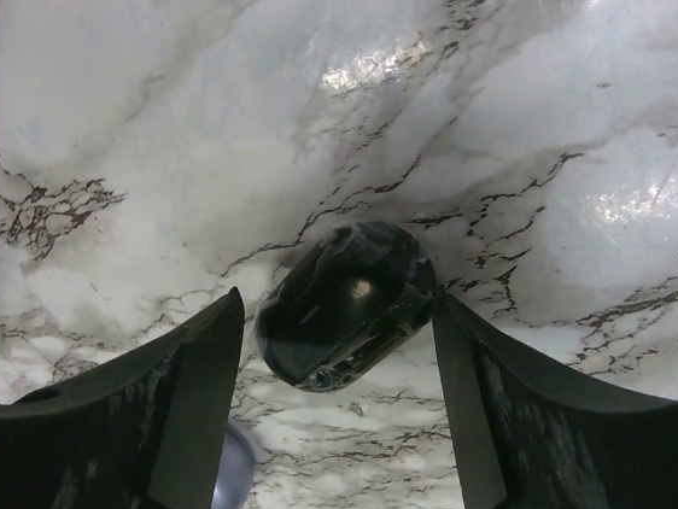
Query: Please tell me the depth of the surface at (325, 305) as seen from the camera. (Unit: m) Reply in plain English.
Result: The estimated depth of the surface at (325, 305) from the camera is 0.133 meters.
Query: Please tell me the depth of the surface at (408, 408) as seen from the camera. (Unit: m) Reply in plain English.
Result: The estimated depth of the surface at (408, 408) from the camera is 0.174 meters.
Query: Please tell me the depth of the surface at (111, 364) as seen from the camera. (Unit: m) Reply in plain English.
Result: The estimated depth of the surface at (111, 364) from the camera is 0.095 meters.
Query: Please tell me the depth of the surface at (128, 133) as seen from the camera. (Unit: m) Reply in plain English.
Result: The estimated depth of the surface at (128, 133) from the camera is 0.161 meters.
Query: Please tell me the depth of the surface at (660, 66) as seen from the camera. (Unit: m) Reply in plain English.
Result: The estimated depth of the surface at (660, 66) from the camera is 0.106 meters.
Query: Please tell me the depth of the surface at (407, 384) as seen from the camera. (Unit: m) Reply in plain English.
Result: The estimated depth of the surface at (407, 384) from the camera is 0.169 meters.
